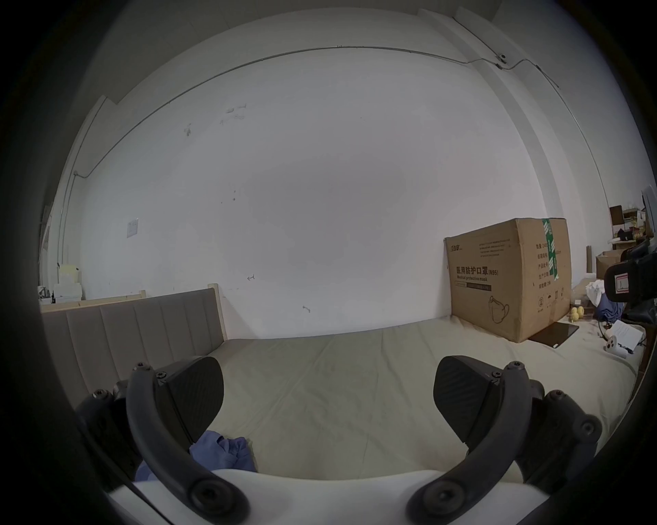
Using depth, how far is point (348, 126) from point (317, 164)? The distance is about 39.8 centimetres.
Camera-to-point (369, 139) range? 114.1 centimetres or so.
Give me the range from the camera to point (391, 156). It's roughly 113.2 centimetres from the lens.
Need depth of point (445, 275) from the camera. Roughly 110.3 centimetres.
